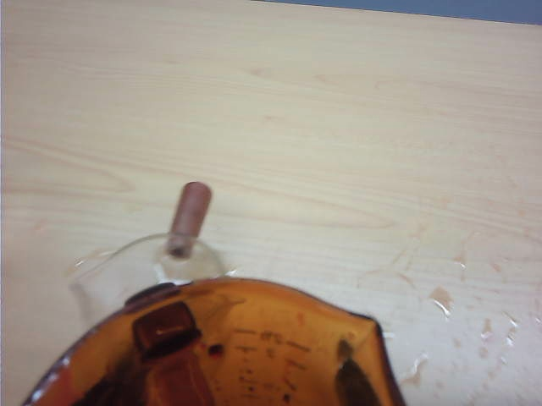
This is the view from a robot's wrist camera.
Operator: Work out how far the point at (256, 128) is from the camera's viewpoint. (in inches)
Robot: 13.5 inches
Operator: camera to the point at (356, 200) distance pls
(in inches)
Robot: 11.1 inches
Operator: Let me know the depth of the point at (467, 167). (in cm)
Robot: 30.9 centimetres
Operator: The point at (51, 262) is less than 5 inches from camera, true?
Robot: no
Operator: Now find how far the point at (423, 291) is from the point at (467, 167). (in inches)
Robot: 5.1 inches
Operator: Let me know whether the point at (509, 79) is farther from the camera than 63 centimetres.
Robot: no
